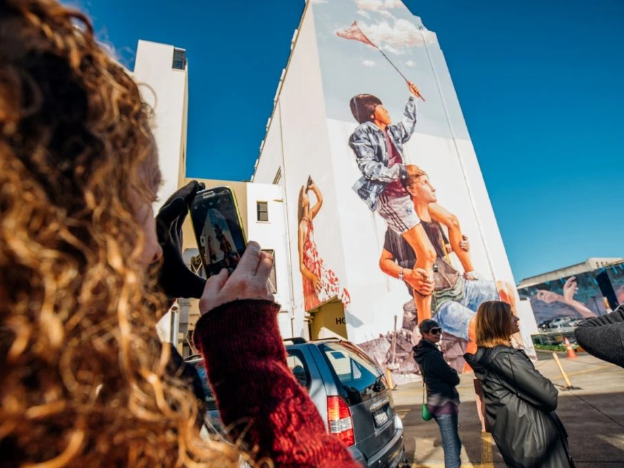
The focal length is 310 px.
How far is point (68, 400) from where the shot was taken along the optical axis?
44 cm

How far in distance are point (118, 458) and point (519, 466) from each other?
3028mm

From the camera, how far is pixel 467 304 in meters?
13.0

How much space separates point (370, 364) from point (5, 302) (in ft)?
12.9

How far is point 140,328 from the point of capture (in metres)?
0.54

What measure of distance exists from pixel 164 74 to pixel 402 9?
1700cm

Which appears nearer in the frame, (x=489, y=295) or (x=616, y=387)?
(x=616, y=387)

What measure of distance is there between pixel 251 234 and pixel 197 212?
48.2 ft

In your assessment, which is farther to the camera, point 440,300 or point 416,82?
point 416,82

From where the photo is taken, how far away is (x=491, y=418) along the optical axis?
263 cm

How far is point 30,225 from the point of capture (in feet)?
1.46

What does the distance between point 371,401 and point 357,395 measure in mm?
245

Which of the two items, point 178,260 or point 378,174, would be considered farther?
point 378,174

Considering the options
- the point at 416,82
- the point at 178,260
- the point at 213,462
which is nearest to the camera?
the point at 213,462

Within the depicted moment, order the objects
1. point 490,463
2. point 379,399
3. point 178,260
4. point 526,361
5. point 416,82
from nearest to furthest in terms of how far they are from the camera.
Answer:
point 178,260 → point 526,361 → point 379,399 → point 490,463 → point 416,82

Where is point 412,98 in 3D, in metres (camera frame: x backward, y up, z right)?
(-17.18, 7.50, 5.60)

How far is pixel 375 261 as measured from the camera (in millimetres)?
12543

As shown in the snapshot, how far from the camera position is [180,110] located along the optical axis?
30.4ft

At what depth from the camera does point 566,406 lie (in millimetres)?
6214

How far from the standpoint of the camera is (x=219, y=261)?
4.40 feet

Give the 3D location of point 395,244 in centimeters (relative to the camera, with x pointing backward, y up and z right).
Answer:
(-1307, -43, 352)

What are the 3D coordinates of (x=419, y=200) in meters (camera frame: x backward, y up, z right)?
(-14.41, 1.54, 4.98)

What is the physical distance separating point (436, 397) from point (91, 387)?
164 inches
